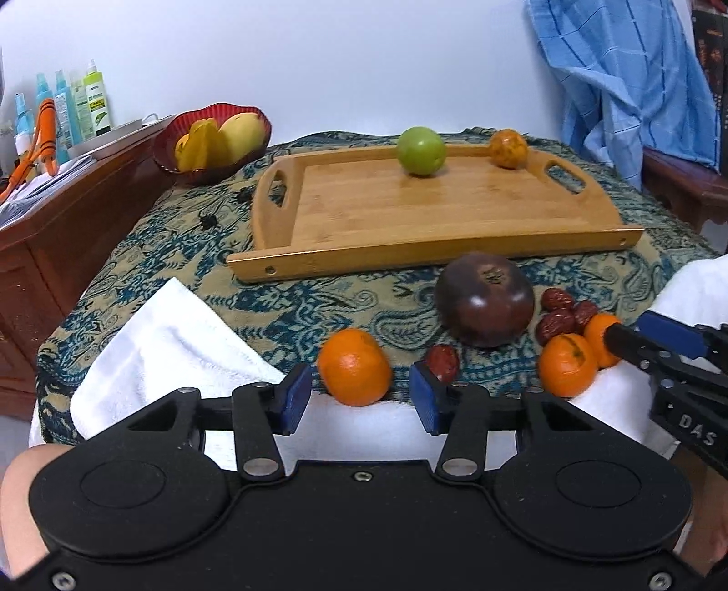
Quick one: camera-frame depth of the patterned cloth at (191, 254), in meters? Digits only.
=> 0.315
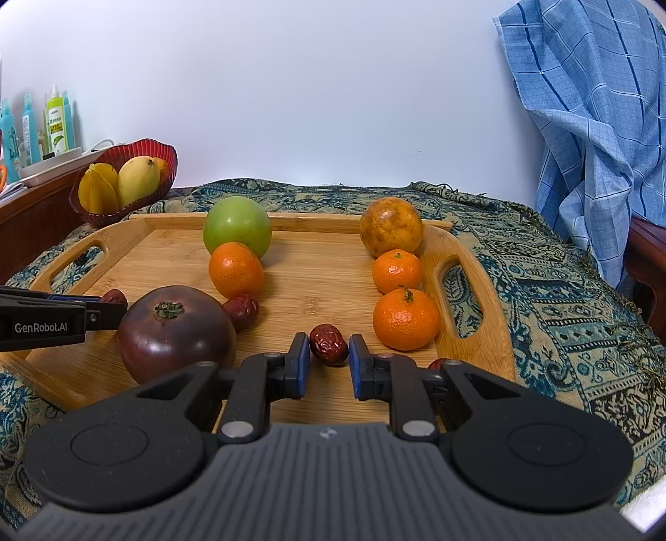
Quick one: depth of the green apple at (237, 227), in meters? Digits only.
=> 0.231
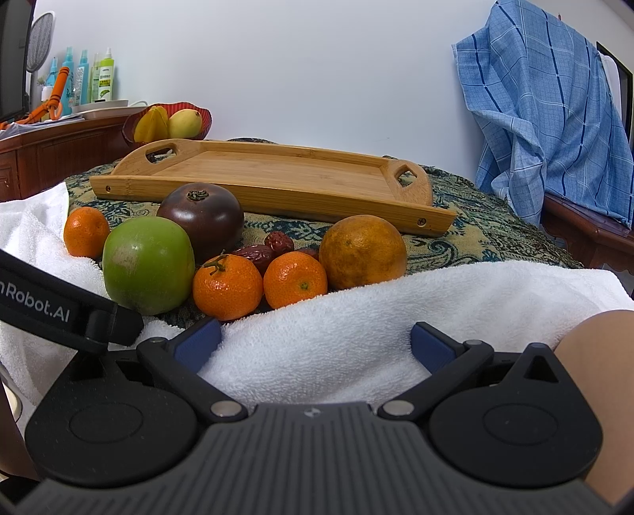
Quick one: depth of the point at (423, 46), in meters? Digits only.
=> 0.647
